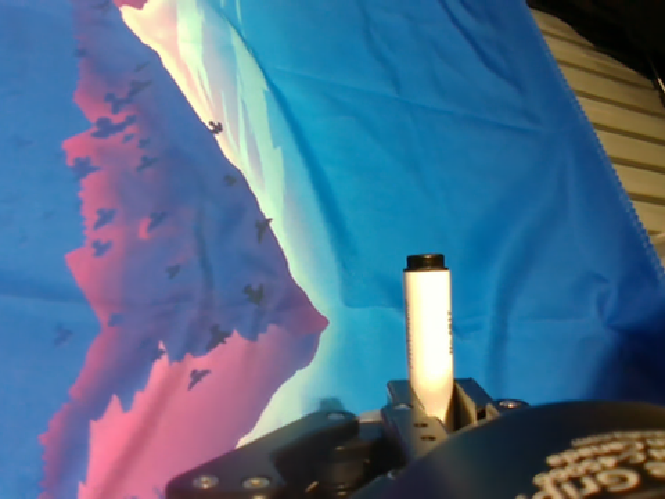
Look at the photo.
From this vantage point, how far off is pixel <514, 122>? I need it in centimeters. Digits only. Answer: 59.6
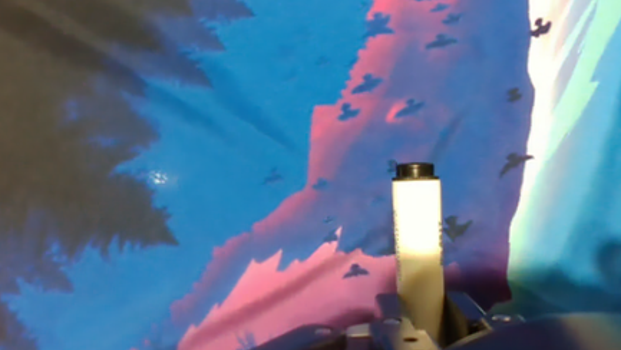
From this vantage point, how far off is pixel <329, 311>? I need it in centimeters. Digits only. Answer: 35.2
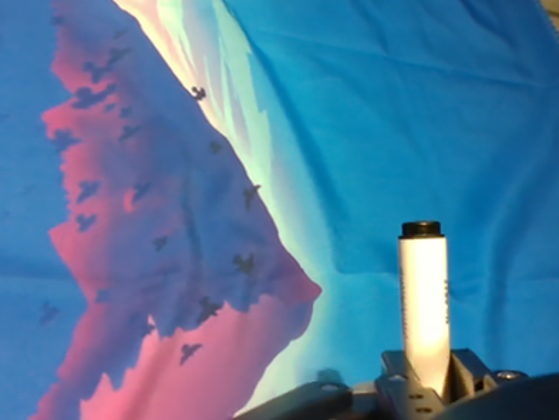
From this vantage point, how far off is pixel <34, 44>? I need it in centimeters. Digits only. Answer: 40.0
